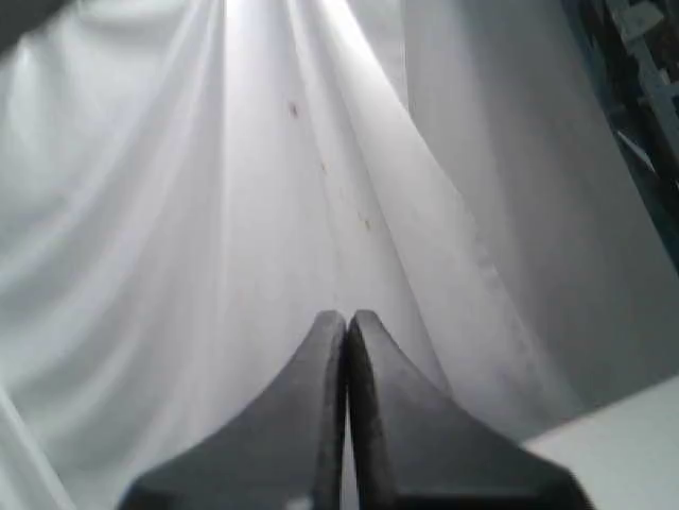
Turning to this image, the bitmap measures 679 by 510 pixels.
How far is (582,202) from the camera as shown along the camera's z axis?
3.007 ft

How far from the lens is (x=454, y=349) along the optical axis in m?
0.888

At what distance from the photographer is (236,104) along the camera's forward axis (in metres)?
0.913

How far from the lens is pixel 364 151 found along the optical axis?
0.897 meters

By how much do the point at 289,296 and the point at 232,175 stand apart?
0.236 metres

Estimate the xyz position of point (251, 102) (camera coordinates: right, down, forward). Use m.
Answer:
(-0.150, -0.230, 0.913)

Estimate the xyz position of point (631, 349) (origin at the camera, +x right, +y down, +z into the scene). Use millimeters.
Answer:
(511, 199, 920)

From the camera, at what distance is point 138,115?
0.909 m

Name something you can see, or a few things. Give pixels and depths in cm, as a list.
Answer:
- table (626,447): 55.4 cm

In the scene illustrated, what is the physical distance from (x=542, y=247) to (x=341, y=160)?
1.266 ft

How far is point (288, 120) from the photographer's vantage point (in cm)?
91.9

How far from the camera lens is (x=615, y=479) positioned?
0.515 meters

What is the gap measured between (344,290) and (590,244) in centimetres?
43.6

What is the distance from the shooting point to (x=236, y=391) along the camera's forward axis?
93.9 centimetres

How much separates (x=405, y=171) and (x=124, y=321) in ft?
1.864
